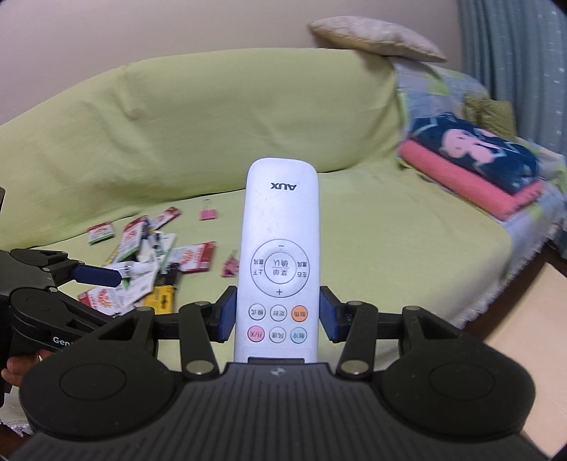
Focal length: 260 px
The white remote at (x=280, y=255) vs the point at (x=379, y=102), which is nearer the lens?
white remote at (x=280, y=255)
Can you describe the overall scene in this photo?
A black gripper is in the foreground of a bedroom, with a white remote between its fingers. Behind it is a bed with a pale green cover, with small packets and other items scattered on the left side. Folded bedding and cushions sit at the far right, near a blue-grey curtain.
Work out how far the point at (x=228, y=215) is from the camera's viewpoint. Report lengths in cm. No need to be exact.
64
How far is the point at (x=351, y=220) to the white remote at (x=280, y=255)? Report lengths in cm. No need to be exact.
47
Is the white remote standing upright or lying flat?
Standing upright
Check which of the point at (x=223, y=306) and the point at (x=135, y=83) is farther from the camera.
point at (x=135, y=83)
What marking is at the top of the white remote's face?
There is short dark lettering that appears upside down.
